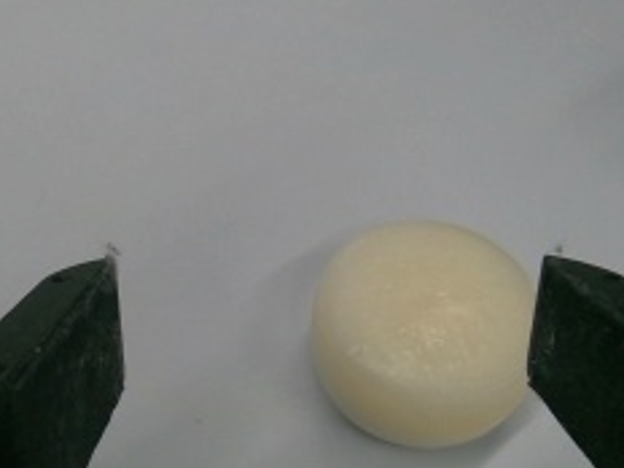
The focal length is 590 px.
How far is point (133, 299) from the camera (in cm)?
20.3
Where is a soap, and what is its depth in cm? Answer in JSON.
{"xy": [423, 329], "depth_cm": 15.8}
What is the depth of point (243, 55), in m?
0.284
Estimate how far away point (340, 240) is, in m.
0.218
